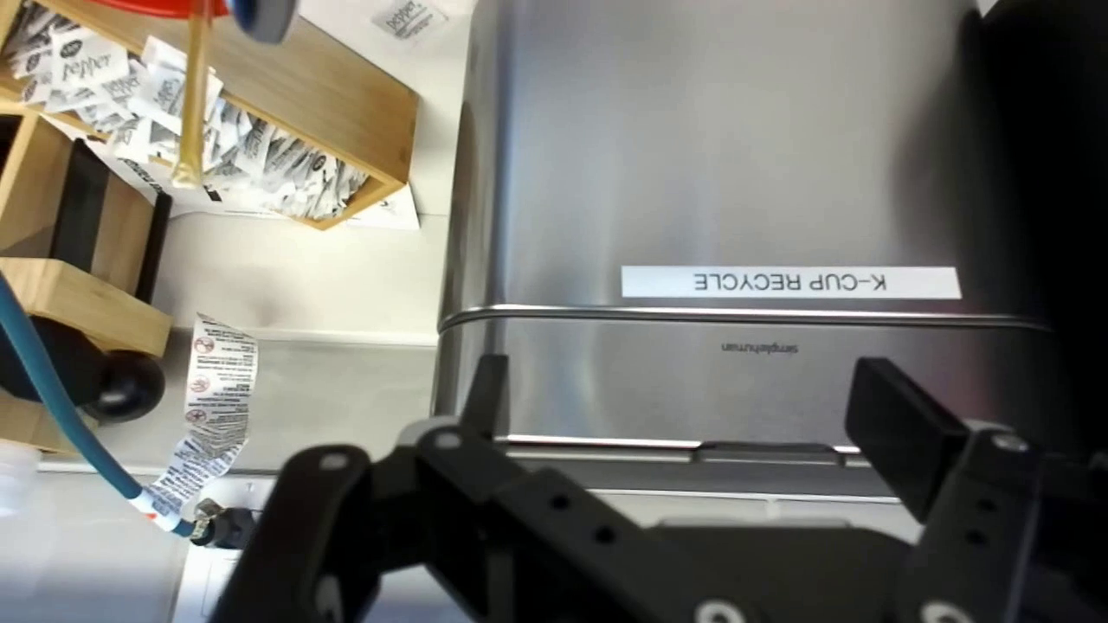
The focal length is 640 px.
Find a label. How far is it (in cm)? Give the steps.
Location: (652, 282)
Edge pixels: (621, 282), (958, 283)
Apparent size = √((958 − 621)² + (283 − 282)²) = 337 px
True size ≈ 11.9 cm
Distance = focal length × true size ÷ apparent size = 640 × 11.9 ÷ 337 = 22.6 cm
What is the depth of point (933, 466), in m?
0.126
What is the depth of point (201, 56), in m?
0.171
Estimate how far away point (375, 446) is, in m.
0.454
